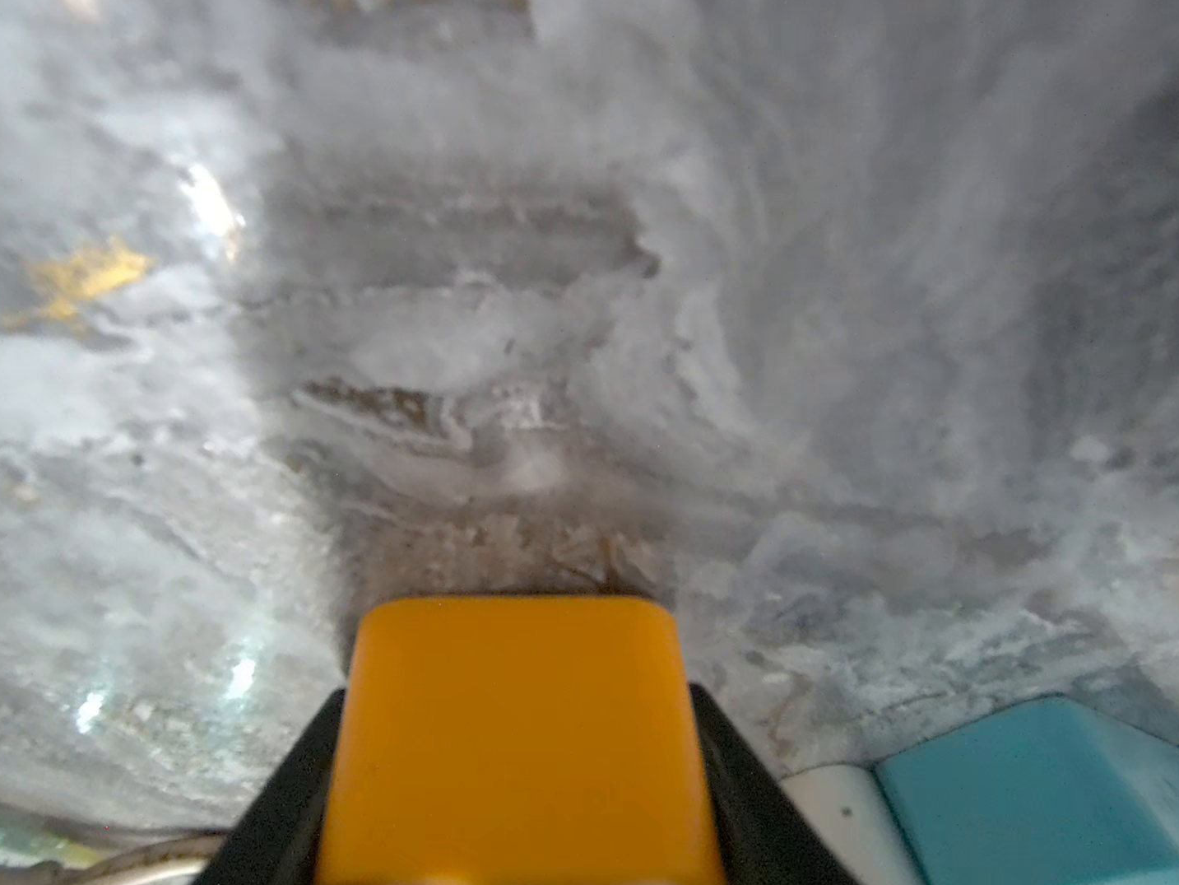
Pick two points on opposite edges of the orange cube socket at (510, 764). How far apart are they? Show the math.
True span ≈ 4.6 cm
Edges: (334, 764), (703, 764)
Span in pixels = 703 - 334 = 369 px
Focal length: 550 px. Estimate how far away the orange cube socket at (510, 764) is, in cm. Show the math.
Depth = focal length · true span / span in pixels = 550 · 4.6 / 369 = 6.9 cm
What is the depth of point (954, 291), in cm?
5.6
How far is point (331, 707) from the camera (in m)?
0.089
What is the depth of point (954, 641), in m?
0.106
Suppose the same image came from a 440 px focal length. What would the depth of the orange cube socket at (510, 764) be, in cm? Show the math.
Depth = focal length · true span / span in pixels = 440 · 4.6 / 369 = 5.5 cm
